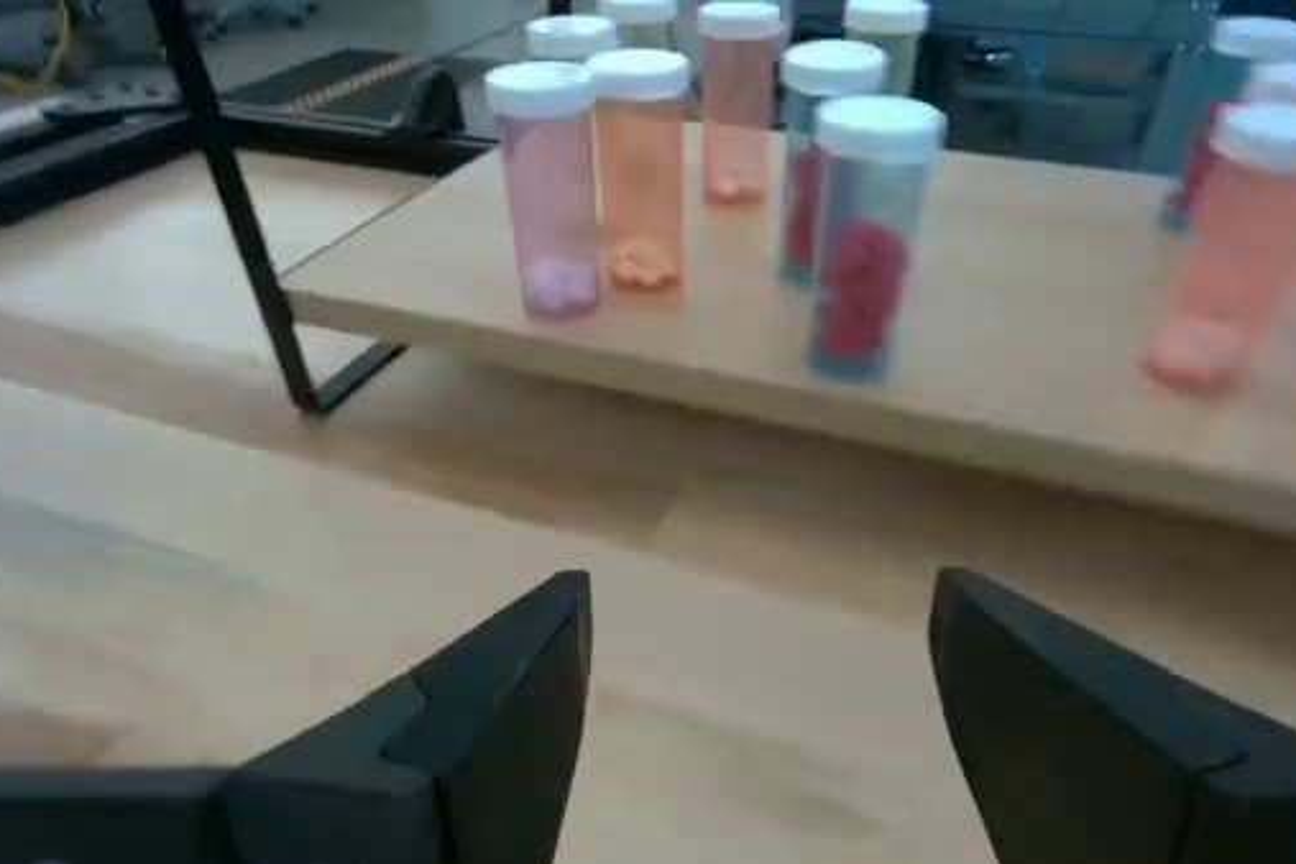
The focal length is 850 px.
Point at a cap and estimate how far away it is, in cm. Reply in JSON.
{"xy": [885, 129], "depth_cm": 18.7}
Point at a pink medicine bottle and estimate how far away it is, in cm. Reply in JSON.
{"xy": [538, 93], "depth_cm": 20.6}
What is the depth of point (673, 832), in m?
0.17
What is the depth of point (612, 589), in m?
0.23
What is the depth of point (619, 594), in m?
0.23
